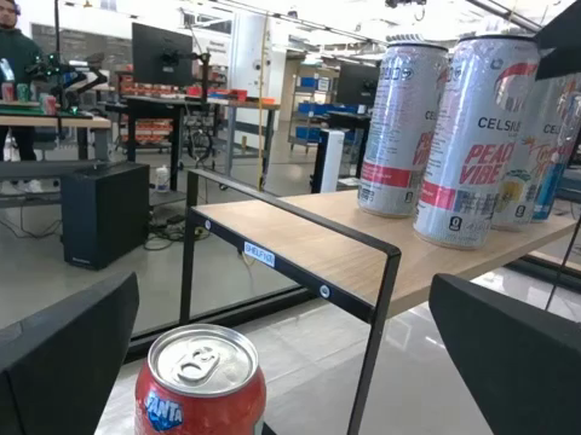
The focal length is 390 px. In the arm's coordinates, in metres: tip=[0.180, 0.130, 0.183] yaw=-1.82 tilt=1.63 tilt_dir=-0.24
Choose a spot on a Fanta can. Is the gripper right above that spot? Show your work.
Fanta can: at (199, 383)
Going straight down, the gripper lands: below the picture
Error right in the picture ≈ -0.025 m
Error up in the picture ≈ 0.050 m
Picture right, in the arm's axes = (cos(yaw), sin(yaw)) = (cos(-1.82), sin(-1.82)) = (-0.247, -0.969)
Picture up, in the arm's axes = (-sin(yaw), cos(yaw)) = (0.969, -0.247)
Move = error right · picture right + error up · picture up = -0.025 · (-0.247, -0.969) + 0.050 · (0.969, -0.247) = (0.055, 0.012) m
Goal = tip + move = (0.180, 0.130) + (0.055, 0.012) = (0.235, 0.142) m
Length of the move = √(0.055² + 0.012²) = 0.056 m
Lined up (within 0.02 m)? 0.056 ≥ 0.02, so no
